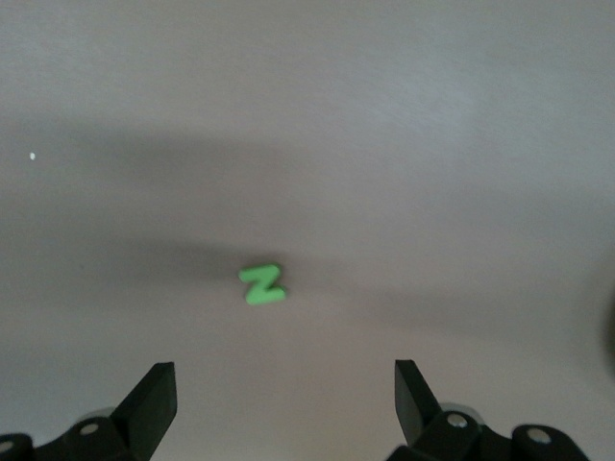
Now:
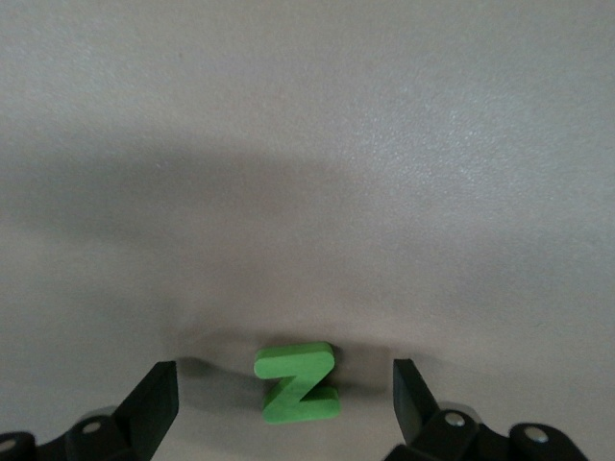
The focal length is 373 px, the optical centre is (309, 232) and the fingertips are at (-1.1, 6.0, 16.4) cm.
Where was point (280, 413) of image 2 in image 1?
[253, 298]
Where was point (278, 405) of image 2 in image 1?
[252, 294]
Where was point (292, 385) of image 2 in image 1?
[259, 283]
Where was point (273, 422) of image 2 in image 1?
[251, 302]
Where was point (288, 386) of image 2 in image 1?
[257, 284]
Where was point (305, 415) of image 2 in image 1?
[267, 298]
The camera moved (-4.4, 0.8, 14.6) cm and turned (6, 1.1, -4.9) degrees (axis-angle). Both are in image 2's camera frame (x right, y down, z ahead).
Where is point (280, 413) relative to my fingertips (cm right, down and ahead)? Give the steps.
In image 1: (253, 298)
Lens distortion: small
With the camera's turn undone = (253, 298) rotated by (-6, -1.1, 4.9) degrees = (237, 334)
Parallax in y = 334 - 413 = -79 px
Pixels from centre = 334 - 232 = 102 px
Depth = (focal length × move down - pixels from centre × move ahead) / parallax = (373 × 0.8 - 102 × 14.6) / (-79) = (298.4 - 1489.2) / (-79) = -1190.8 / (-79) = 15.1 cm
Right of the camera = (x - centre x) × depth / focal length = (280 - 309) × 15.1 / 373 = -1.2 cm
Down from the camera = (y - centre y) × depth / focal length = (413 - 232) × 15.1 / 373 = 7.3 cm
From the fingertips = (right, down, depth) - fingertips = (-1.2, 7.3, 15.1) - (-1.1, 6.0, 16.4) = (-0.1, 1.3, -1.3) cm
Between the fingers? maybe
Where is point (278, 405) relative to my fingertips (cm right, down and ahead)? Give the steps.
In image 1: (252, 294)
Lens distortion: small
With the camera's turn undone = (252, 294) rotated by (-6, -1.1, 4.9) degrees = (236, 330)
Parallax in y = 330 - 405 = -75 px
Pixels from centre = 330 - 232 = 98 px
Depth = (focal length × move down - pixels from centre × move ahead) / parallax = (373 × 0.8 - 98 × 14.6) / (-75) = (298.4 - 1430.8) / (-75) = -1132.4 / (-75) = 15.1 cm
Right of the camera = (x - centre x) × depth / focal length = (278 - 309) × 15.1 / 373 = -1.3 cm
Down from the camera = (y - centre y) × depth / focal length = (405 - 232) × 15.1 / 373 = 7.0 cm
From the fingertips = (right, down, depth) - fingertips = (-1.3, 7.0, 15.1) - (-1.1, 6.0, 16.4) = (-0.2, 1.0, -1.3) cm
Between the fingers? yes
